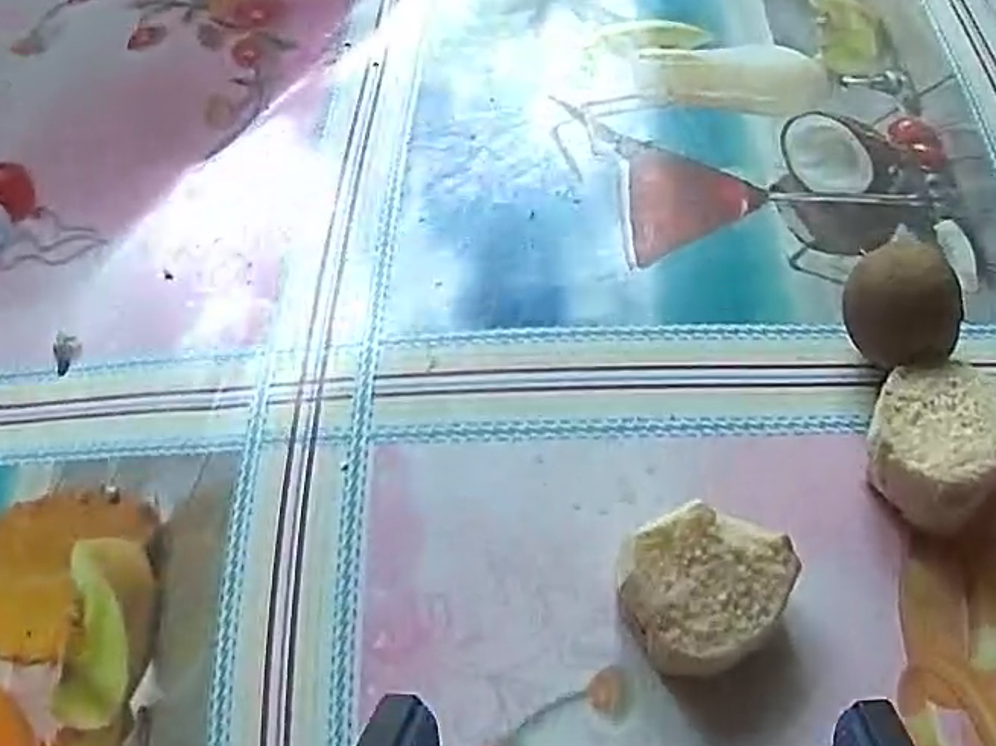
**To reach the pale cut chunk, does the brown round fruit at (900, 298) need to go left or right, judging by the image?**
left

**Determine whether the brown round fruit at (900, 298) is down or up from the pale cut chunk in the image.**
up

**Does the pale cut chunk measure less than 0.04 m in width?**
yes

